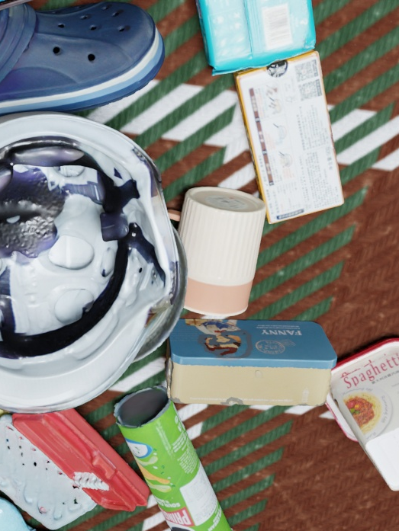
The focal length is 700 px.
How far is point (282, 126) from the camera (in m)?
0.651
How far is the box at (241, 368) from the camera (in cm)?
73.9
